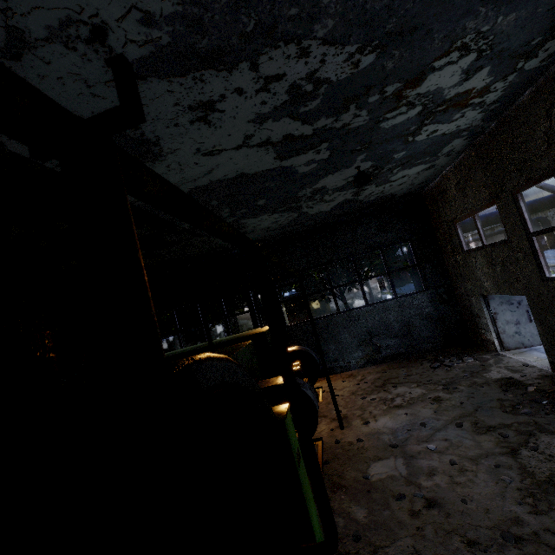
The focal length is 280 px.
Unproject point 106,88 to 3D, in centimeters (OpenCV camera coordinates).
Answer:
(-203, -225, 329)

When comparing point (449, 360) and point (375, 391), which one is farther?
point (449, 360)

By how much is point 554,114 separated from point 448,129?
1901 mm

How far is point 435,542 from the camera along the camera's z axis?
3.99 metres

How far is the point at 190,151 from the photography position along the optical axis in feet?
16.2

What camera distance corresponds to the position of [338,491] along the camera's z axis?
5.50m

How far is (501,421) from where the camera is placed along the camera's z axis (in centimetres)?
623

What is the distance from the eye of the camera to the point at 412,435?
21.7 ft

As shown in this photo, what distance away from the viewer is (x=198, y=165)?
5.43m

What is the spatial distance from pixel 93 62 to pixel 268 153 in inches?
130

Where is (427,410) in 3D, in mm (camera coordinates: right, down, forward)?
(4068, 3620, 7547)

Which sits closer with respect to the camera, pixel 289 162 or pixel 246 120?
pixel 246 120

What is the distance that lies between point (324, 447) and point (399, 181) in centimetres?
892

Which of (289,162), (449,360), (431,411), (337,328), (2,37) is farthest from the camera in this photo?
(337,328)

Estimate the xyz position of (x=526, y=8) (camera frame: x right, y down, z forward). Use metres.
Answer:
(3.44, -3.72, 3.83)

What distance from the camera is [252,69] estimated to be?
3.60 metres

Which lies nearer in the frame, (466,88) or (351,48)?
(351,48)

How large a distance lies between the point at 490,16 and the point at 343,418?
9125 mm

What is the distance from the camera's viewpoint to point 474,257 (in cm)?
986

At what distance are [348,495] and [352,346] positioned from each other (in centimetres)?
770

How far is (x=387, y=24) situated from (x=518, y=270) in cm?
766

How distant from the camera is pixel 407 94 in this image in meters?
5.04

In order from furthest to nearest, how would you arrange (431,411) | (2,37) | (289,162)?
(431,411) > (289,162) > (2,37)
